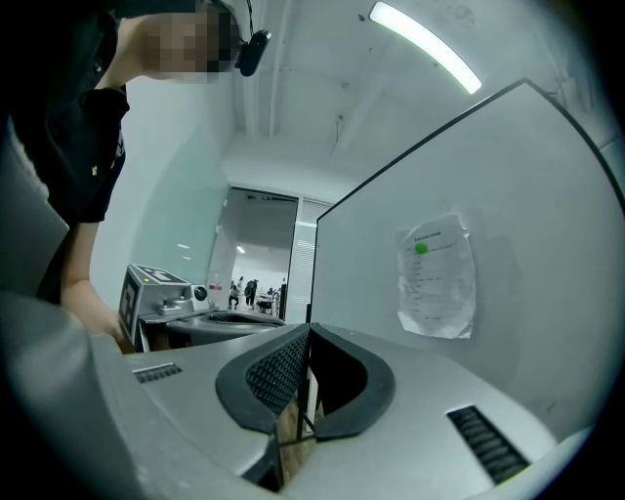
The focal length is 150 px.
Which is closest to the camera between pixel 248,135 and the paper near 438,273?
Answer:
the paper near 438,273
From the camera, how far is pixel 223,209 (inches)?
Answer:
58.3 in
Depth estimate for pixel 208,127, please. Measure in inches.
Answer:
45.4 in
